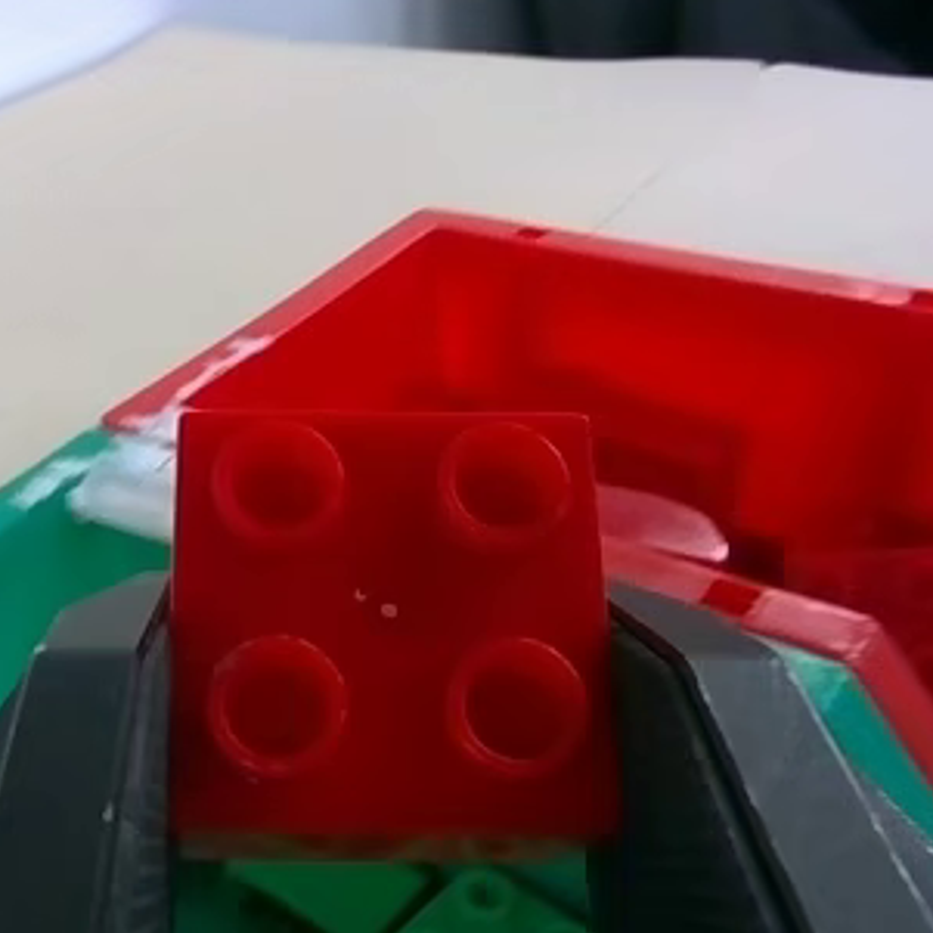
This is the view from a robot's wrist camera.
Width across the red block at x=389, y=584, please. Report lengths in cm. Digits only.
3.1
